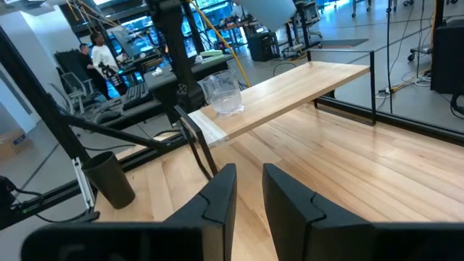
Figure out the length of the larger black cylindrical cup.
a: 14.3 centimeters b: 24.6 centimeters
a
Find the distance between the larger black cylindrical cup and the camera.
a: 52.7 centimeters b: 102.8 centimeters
a
